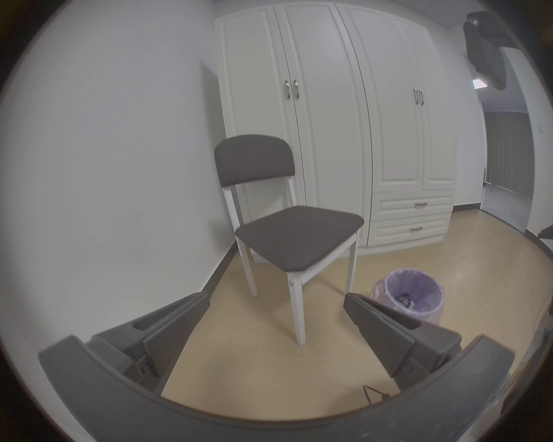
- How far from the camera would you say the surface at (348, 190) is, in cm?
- about 79.2 cm
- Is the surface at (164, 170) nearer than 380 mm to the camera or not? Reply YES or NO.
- NO
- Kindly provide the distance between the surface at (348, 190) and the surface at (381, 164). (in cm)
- about 25.0 cm
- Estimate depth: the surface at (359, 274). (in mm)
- about 793 mm
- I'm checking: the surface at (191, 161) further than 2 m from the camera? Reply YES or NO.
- NO
